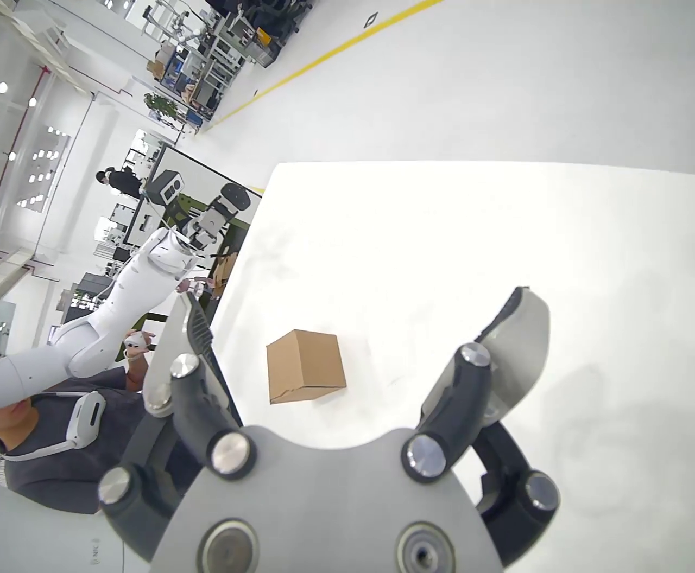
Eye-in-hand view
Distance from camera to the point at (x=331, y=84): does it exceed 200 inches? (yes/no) no
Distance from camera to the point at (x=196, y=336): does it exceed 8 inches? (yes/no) no
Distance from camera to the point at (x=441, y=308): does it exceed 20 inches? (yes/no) no
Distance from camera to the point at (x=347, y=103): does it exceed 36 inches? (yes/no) yes
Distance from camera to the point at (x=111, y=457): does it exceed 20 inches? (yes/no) yes
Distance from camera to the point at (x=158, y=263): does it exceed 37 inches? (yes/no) no
